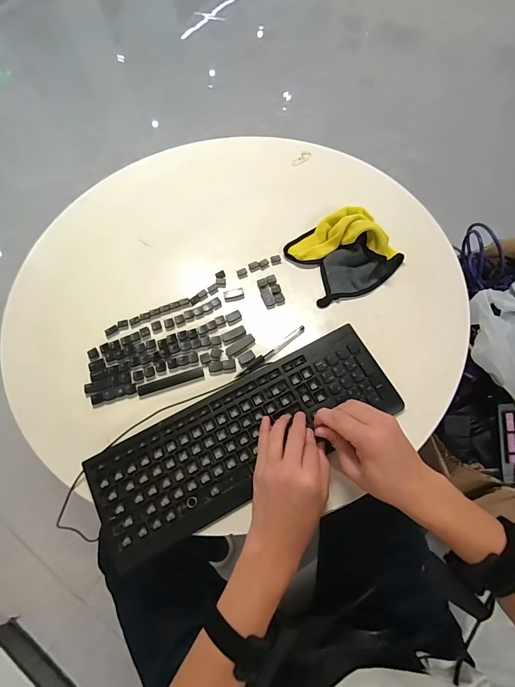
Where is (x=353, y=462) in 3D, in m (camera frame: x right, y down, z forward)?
(0.111, 0.137, 0.395)

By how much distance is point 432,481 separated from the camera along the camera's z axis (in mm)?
369

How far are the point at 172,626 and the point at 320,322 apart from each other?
0.531 metres

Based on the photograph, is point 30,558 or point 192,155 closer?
point 192,155

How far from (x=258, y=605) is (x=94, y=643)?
940mm

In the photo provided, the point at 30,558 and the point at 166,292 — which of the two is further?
the point at 30,558

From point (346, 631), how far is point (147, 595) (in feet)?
1.022

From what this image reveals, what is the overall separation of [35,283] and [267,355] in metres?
0.424

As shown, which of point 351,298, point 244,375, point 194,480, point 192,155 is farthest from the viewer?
point 192,155

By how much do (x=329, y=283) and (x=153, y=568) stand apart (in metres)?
0.555

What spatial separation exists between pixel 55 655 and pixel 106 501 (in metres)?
0.866

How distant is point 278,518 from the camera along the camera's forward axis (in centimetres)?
37.3

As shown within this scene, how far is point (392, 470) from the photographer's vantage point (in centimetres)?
37.2

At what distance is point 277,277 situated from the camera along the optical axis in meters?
0.594

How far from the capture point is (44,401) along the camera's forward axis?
1.735 ft

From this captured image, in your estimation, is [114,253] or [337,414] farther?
[114,253]

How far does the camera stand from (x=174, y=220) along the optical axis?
0.670 metres

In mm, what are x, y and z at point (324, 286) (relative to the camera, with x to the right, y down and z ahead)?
(113, -95, 576)

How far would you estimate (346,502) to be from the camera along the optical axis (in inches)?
17.04

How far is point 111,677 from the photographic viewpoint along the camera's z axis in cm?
91.9

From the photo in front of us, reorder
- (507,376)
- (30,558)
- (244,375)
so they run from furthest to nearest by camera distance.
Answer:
1. (30,558)
2. (507,376)
3. (244,375)

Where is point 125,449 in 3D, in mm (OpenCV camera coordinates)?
(-178, 142, 461)

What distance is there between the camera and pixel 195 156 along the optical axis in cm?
73.0
